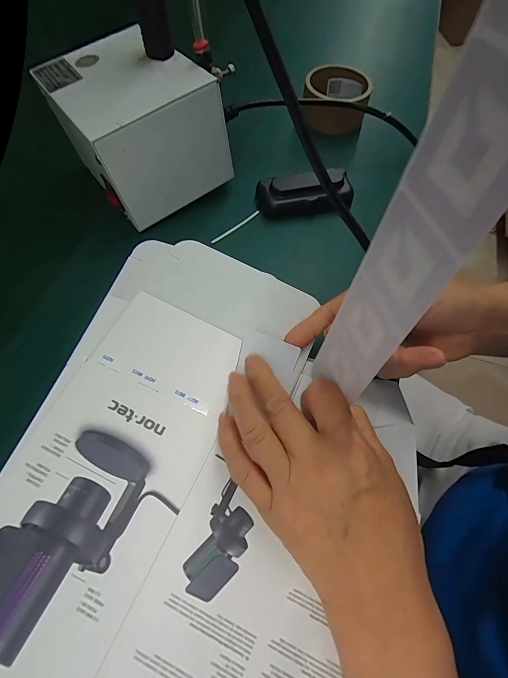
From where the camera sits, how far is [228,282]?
0.920 ft

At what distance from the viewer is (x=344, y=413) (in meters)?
0.189

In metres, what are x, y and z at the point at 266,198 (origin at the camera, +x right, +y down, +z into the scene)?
(0.014, -0.156, 0.365)

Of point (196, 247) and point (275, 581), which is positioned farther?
point (196, 247)

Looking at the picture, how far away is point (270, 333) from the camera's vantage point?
262mm

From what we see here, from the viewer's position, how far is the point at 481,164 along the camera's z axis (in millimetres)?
86

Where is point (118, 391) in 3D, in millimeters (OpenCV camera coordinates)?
(-96, 37, 232)

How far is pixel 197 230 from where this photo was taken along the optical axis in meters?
0.373

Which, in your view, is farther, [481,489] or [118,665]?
[481,489]

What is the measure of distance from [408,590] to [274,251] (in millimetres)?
307

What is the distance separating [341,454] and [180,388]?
12.2 centimetres

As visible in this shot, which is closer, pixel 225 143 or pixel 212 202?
pixel 225 143

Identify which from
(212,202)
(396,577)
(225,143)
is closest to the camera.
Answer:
(396,577)

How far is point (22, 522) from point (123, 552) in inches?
2.50

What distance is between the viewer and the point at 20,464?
209 mm

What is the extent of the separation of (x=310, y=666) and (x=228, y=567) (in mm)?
66

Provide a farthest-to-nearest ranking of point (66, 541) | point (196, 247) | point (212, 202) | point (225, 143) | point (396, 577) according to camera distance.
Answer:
1. point (212, 202)
2. point (225, 143)
3. point (196, 247)
4. point (66, 541)
5. point (396, 577)

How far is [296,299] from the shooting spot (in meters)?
0.286

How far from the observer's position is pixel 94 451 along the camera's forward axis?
217 mm

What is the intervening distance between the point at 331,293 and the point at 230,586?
0.278 meters

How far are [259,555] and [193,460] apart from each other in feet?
0.232

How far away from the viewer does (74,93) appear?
300 millimetres

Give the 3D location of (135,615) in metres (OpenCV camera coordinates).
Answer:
(-0.067, 0.158, 0.187)
